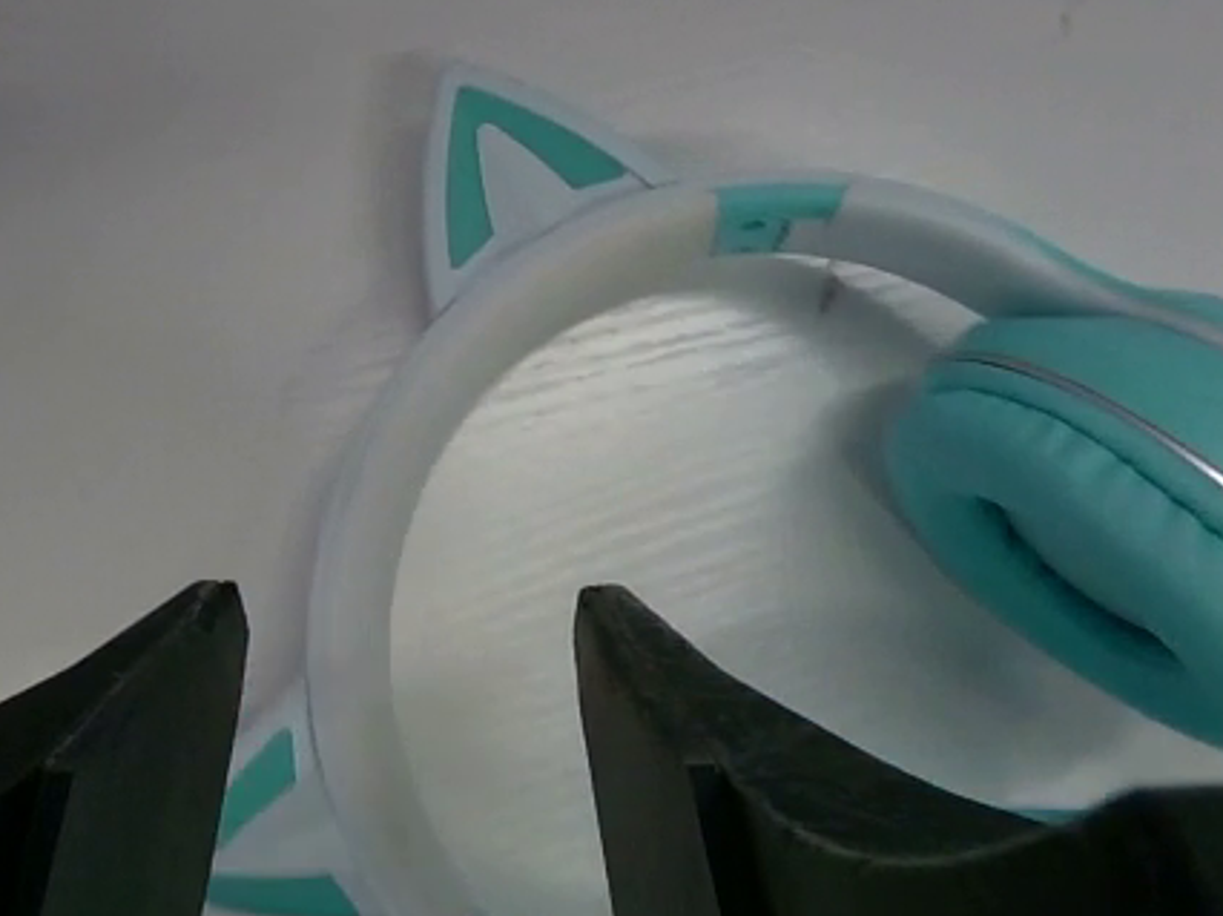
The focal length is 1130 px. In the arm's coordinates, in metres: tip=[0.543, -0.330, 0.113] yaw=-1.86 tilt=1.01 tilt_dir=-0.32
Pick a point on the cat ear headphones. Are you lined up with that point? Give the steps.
Cat ear headphones: pixel (1123, 463)
Where the gripper would land if lowered straight down: (399, 608)
Gap right in the picture ≈ 0.110 m
Gap up in the picture ≈ 0.020 m
Picture right, in the arm's axes = (cos(yaw), sin(yaw)) = (cos(-1.86), sin(-1.86)) = (-0.285, -0.958)
Picture up, in the arm's axes = (-sin(yaw), cos(yaw)) = (0.958, -0.285)
Move = gap right · picture right + gap up · picture up = 0.110 · (-0.285, -0.958) + 0.020 · (0.958, -0.285) = (-0.012, -0.111) m
Goal = tip + move = (0.543, -0.330) + (-0.012, -0.111) = (0.531, -0.441) m
Length of the move = √((-0.012)² + (-0.111)²) = 0.112 m
Lined up (within 0.02 m)? 0.112 ≥ 0.02, so no
